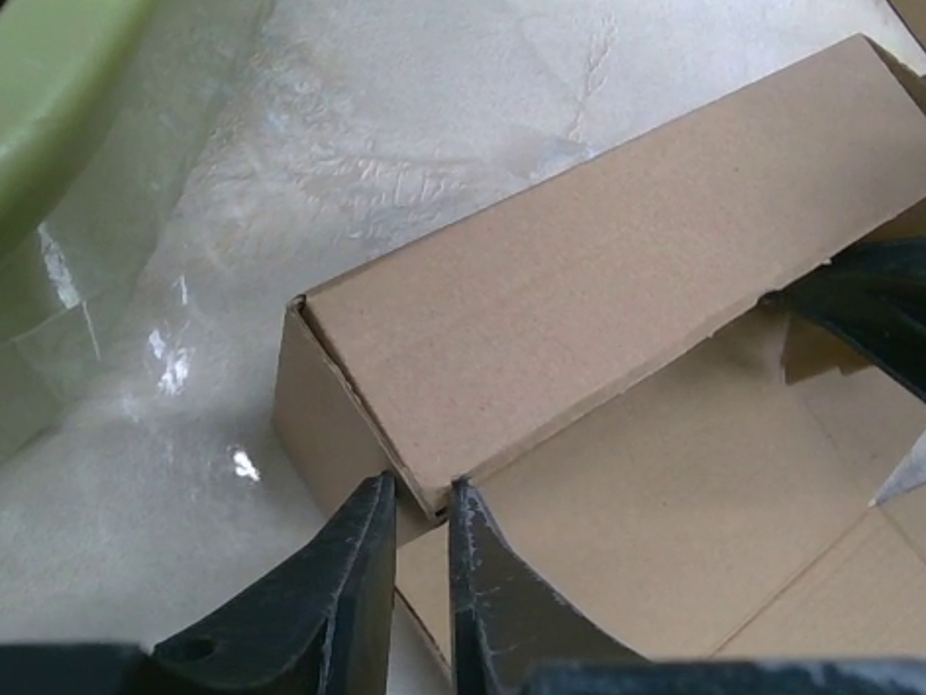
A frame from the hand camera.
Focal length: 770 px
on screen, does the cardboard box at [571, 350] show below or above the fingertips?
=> The cardboard box at [571, 350] appears above the fingertips in the frame.
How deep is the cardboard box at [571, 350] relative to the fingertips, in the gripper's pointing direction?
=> 1 inch.
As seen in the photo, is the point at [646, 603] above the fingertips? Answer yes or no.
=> No.
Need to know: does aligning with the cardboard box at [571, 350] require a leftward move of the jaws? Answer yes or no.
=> No.
